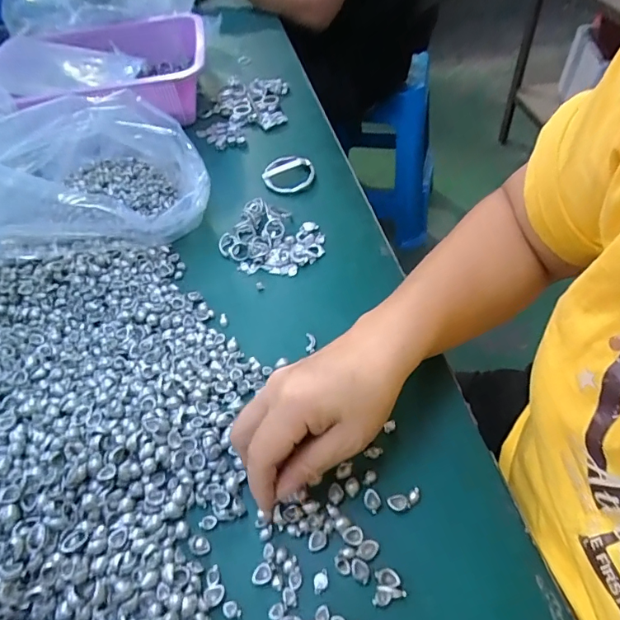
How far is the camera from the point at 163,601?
26.9 centimetres

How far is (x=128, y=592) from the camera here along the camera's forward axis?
0.272m

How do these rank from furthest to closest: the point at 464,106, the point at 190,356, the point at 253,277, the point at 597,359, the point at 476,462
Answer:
the point at 464,106 > the point at 253,277 > the point at 190,356 > the point at 476,462 > the point at 597,359

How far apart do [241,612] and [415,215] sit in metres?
1.214

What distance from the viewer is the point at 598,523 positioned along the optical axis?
214 mm

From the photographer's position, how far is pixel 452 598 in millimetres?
265

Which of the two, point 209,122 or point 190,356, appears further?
point 209,122

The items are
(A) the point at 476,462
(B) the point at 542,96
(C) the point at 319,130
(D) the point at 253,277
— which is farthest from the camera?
(B) the point at 542,96

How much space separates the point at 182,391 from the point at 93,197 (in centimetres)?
23.9

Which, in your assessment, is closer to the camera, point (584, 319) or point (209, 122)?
point (584, 319)

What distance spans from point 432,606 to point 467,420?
0.412ft

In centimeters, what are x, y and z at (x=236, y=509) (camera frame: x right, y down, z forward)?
(-4.8, 13.1, 30.3)

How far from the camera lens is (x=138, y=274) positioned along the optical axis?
44.4 centimetres

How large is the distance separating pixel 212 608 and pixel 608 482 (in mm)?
224

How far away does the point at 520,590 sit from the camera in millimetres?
265

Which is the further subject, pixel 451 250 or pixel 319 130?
pixel 319 130

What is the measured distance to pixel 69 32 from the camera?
656 mm

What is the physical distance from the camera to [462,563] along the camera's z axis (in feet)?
0.907

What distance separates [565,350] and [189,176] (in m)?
0.405

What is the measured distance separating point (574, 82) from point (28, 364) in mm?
1606

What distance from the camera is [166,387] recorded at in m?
0.356

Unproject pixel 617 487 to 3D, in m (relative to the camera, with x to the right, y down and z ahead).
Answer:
(0.137, 0.079, 0.206)

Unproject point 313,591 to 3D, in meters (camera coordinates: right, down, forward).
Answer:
(0.002, 0.166, 0.272)
